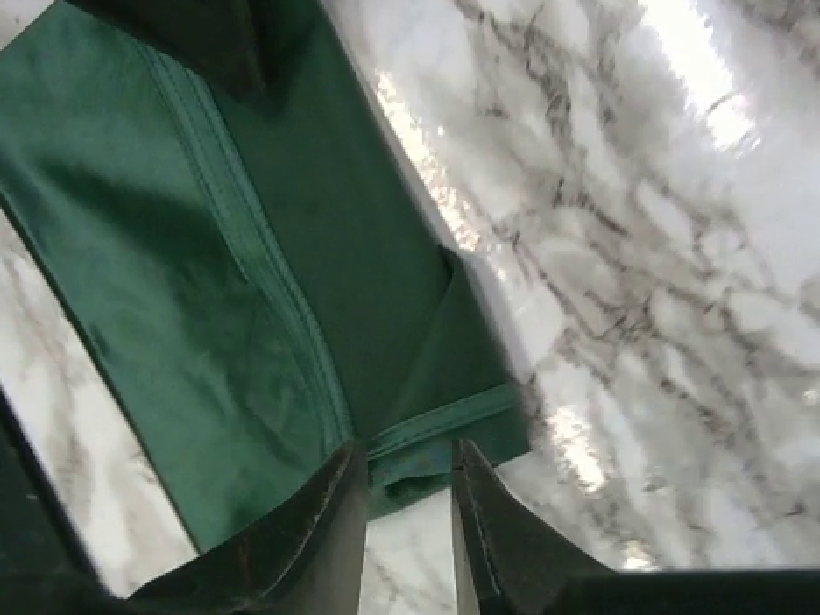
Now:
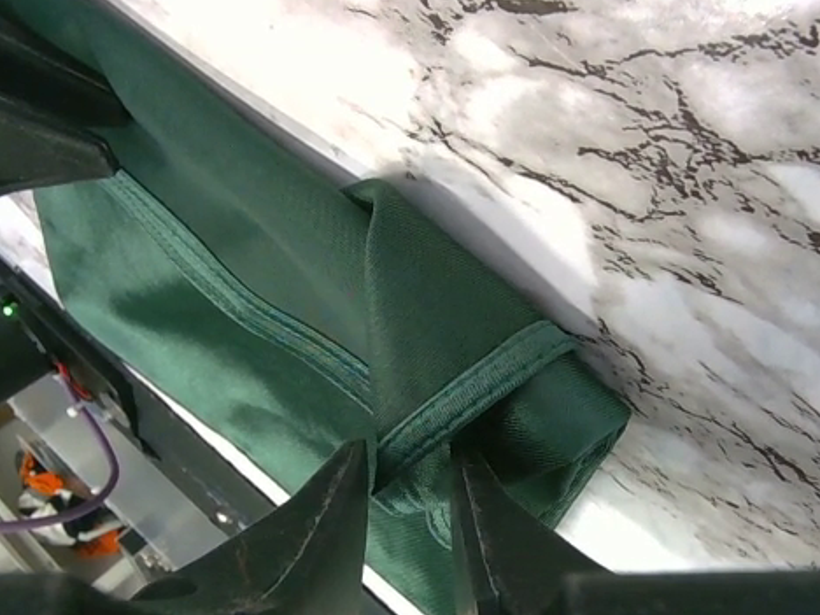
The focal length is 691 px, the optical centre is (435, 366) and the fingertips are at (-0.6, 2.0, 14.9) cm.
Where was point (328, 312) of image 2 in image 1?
[342, 300]
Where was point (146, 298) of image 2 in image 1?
[109, 185]
